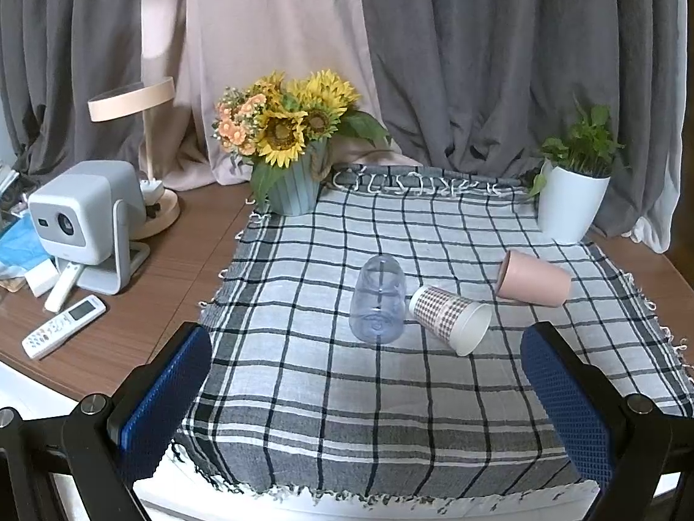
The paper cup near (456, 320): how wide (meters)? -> 0.059
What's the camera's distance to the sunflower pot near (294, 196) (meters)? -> 0.716
